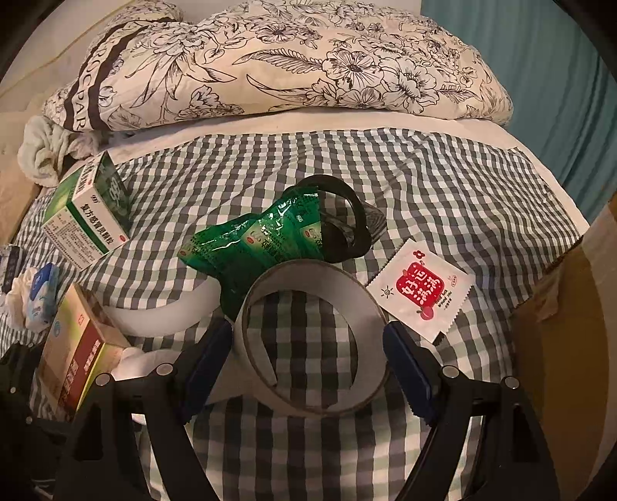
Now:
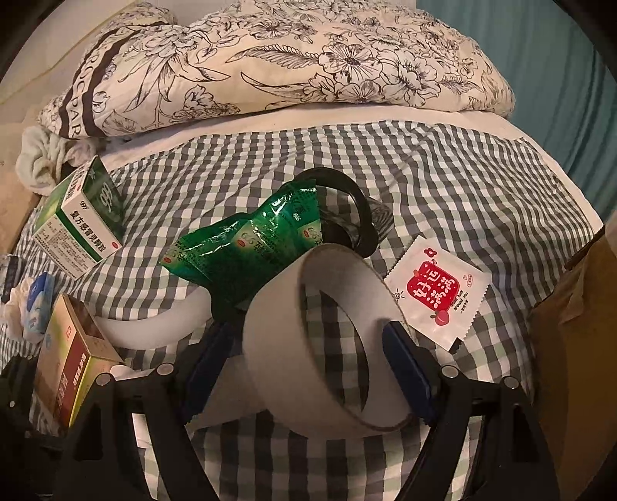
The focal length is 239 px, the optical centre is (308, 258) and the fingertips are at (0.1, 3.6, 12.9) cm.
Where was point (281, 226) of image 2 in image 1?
[285, 226]
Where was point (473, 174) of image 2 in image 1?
[464, 182]
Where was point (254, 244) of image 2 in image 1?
[262, 242]
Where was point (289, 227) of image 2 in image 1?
[293, 227]
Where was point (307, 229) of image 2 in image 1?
[308, 230]
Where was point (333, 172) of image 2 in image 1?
[332, 179]
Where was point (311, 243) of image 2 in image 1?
[311, 243]
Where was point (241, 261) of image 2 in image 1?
[249, 256]
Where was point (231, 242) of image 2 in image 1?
[241, 239]
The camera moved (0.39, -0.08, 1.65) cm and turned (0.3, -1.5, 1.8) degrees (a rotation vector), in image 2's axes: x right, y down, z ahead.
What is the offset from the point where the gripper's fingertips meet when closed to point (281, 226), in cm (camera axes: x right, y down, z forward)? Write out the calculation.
In image 1: (285, 226)
Lens distortion: small
Without the rotation = (285, 226) rotated by (-0.3, 1.5, -1.8) degrees = (290, 228)
Parallax in x = 290 - 281 = 9 px, too small to triangulate
Depth by eye ≈ 12.6 cm
Right of the camera = (x - centre x) * depth / focal length = (281 - 308) * 12.6 / 239 = -1.4 cm
Down from the camera = (y - centre y) * depth / focal length = (226 - 258) * 12.6 / 239 = -1.7 cm
Offset = (right, down, depth) - fingertips = (-1.4, -1.7, 12.6) - (0.1, 3.6, 12.9) = (-1.5, -5.3, -0.3) cm
Between the fingers? no
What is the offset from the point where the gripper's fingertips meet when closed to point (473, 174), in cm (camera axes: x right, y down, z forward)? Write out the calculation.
In image 1: (464, 182)
Lens distortion: too large to triangulate
Depth by eye ≈ 20.1 cm
Right of the camera ≈ 17.8 cm
Down from the camera ≈ -9.2 cm
Offset = (right, down, depth) - fingertips = (17.8, -9.2, 20.1) - (0.1, 3.6, 12.9) = (17.7, -12.8, 7.2) cm
Between the fingers? no
